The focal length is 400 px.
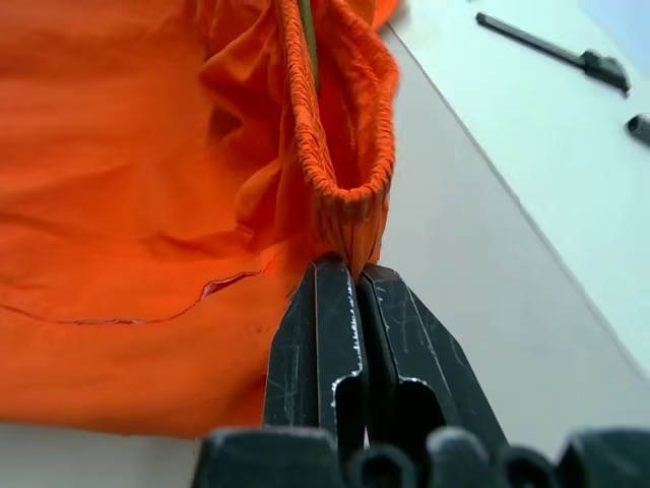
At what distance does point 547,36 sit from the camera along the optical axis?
0.468 metres

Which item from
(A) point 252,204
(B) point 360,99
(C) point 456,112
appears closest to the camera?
(B) point 360,99

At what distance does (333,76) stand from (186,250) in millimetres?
97

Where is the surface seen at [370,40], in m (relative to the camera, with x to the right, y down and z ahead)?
(0.015, -0.060, 0.118)

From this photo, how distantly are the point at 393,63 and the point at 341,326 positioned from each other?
3.32 inches

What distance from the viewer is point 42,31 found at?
21.7 centimetres

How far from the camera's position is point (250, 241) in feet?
0.569

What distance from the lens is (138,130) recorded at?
0.201 m

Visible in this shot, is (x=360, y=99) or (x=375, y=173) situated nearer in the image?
(x=375, y=173)

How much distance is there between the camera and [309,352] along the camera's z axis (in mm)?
63

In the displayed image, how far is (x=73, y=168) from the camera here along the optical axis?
17.8 centimetres

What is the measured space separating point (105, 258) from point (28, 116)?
8.4 cm

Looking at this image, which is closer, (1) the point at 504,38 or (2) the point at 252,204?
(2) the point at 252,204

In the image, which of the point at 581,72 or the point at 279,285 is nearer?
the point at 279,285

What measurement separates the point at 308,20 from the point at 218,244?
0.096 m

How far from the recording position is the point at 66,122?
7.46 inches

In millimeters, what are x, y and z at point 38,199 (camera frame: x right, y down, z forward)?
(-118, -18, 166)

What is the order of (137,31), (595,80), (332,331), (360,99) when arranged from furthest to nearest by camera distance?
(595,80) > (137,31) > (360,99) > (332,331)

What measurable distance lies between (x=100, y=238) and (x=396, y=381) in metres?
0.154

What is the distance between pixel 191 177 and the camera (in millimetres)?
196

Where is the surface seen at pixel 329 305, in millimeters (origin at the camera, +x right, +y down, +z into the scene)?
(2, 11, 69)

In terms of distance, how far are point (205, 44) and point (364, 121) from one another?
0.538 feet

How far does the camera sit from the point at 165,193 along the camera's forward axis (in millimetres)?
187
